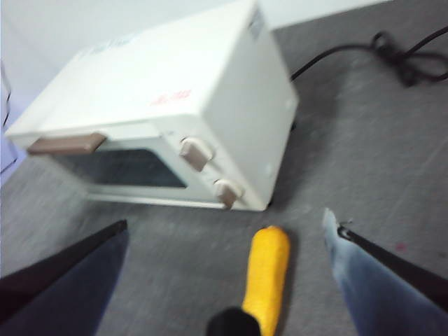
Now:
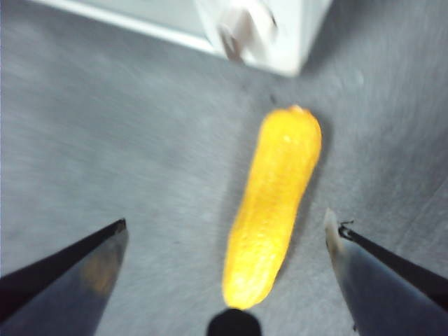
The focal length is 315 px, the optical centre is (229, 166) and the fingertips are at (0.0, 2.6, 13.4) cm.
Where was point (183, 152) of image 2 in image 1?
[218, 267]
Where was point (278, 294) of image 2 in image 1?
out of view
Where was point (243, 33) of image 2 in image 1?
[227, 194]
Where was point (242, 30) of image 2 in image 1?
[226, 193]
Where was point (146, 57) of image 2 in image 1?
[192, 219]
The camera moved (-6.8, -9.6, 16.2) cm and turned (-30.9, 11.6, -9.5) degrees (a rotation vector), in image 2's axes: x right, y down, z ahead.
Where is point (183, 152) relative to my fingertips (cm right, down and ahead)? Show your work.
In image 1: (218, 267)
Lens distortion: small
Corrected for the turn = (218, 267) rotated by (30.9, -11.6, 9.5) degrees = (150, 84)
Parallax in y = 84 - 152 = -68 px
Pixels from centre = 84 - 166 = -82 px
Depth = (focal length * move down - pixels from centre * move ahead) / parallax = (315 * (-9.6) - (-82) * 16.2) / (-68) = (-3024 - (-1328.4)) / (-68) = -1695.6 / (-68) = 24.9 cm
Right of the camera = (x - centre x) * depth / focal length = (183 - 229) * 24.9 / 315 = -3.6 cm
Down from the camera = (y - centre y) * depth / focal length = (152 - 166) * 24.9 / 315 = -1.1 cm
From the fingertips = (right, down, depth) - fingertips = (-3.6, -1.1, 24.9) - (0.0, 2.6, 13.4) = (-3.6, -3.7, 11.5) cm
Between the fingers? no
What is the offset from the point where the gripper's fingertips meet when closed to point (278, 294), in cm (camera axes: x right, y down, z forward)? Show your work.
In image 1: out of view, so can't triangulate
Depth by eye ≈ 21.5 cm
Right of the camera = (x - centre x) * depth / focal length = (278 - 229) * 21.5 / 315 = 3.3 cm
Down from the camera = (y - centre y) * depth / focal length = (294 - 166) * 21.5 / 315 = 8.7 cm
From the fingertips = (right, down, depth) - fingertips = (3.3, 8.7, 21.5) - (0.0, 2.6, 13.4) = (3.3, 6.1, 8.1) cm
Between the fingers? no
